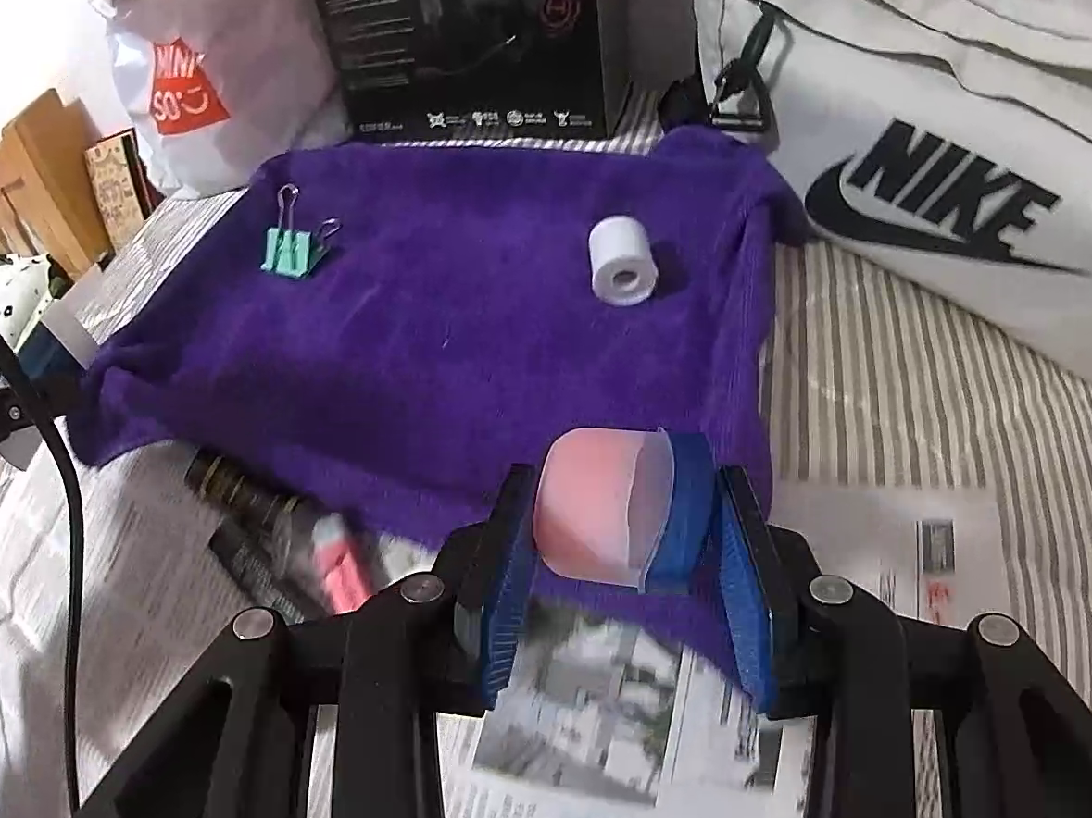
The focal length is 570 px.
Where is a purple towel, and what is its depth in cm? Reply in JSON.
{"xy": [447, 339], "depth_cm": 25.7}
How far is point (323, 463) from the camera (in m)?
0.178
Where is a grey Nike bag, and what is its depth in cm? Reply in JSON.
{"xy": [1009, 117], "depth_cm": 18.5}
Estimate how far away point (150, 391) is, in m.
0.205
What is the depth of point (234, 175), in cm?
37.2
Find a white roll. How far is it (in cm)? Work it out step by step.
Position in the image: (622, 268)
Edges: (619, 217), (626, 305)
Apparent size = sqrt((626 - 619)**2 + (305 - 217)**2) = 88 px
True size ~ 4.1 cm
Depth = focal length * true size / apparent size = 570 * 4.1 / 88 = 26.6 cm
